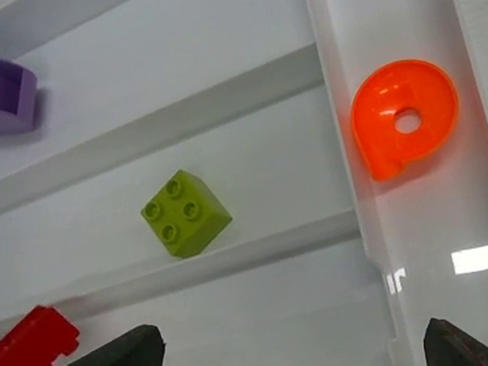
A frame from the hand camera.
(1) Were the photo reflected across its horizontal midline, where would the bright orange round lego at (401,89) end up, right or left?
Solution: Right
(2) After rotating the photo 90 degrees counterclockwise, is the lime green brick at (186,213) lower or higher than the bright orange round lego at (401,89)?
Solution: Lower
